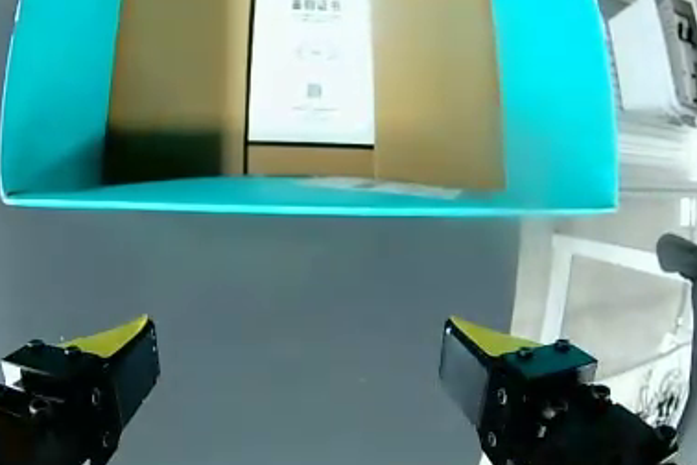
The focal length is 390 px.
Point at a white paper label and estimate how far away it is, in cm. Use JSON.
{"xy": [310, 85], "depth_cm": 34.8}
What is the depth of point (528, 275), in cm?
40.2
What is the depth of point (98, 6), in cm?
29.6
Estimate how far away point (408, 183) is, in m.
0.344
